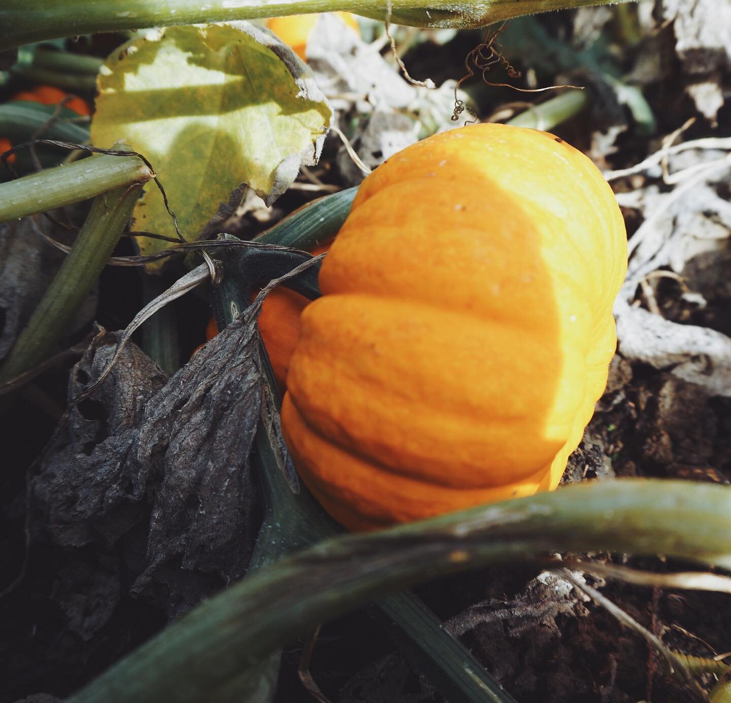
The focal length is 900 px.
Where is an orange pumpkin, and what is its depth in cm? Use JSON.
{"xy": [457, 329], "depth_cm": 36.0}
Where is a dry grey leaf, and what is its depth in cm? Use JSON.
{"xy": [161, 465], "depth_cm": 42.2}
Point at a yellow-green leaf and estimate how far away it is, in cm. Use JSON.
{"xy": [210, 118], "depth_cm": 49.5}
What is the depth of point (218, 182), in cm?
49.5
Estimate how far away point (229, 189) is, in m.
0.493
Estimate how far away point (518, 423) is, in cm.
36.2
